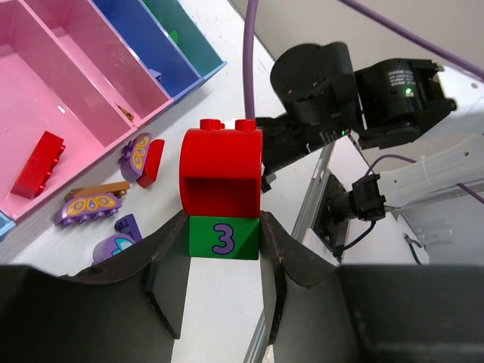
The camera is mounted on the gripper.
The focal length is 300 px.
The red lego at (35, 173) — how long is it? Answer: Somewhere around 0.068m.
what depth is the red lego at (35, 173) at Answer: 0.286m or so.
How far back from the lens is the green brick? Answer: 0.132m.
